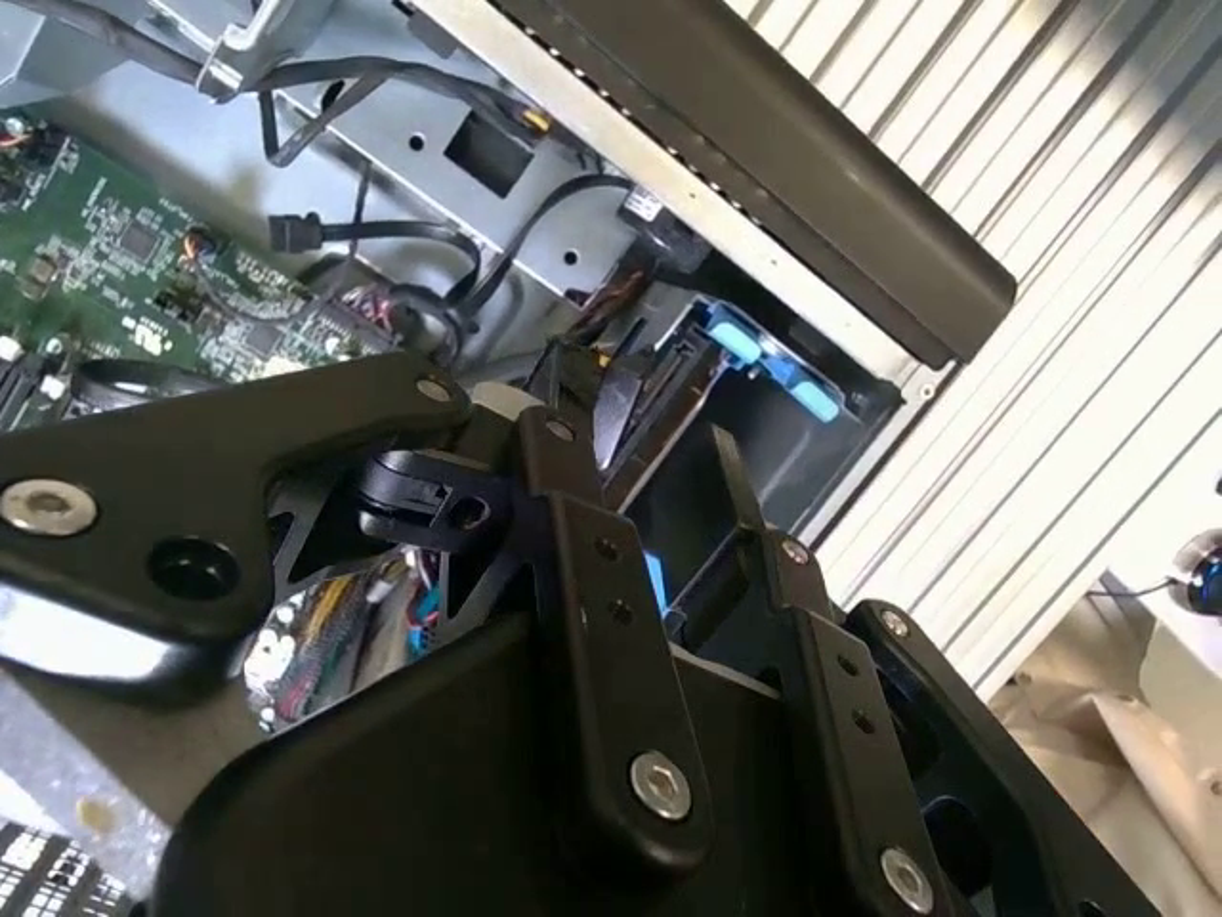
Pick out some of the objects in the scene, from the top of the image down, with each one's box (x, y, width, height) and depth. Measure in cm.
- green circuit board: [0, 113, 390, 269]; 30.4 cm
- black cable connector: [267, 212, 60, 42]; 28.4 cm
- blue plastic latch: [708, 309, 54, 56]; 21.3 cm
- blue plastic latch: [789, 378, 51, 46]; 22.2 cm

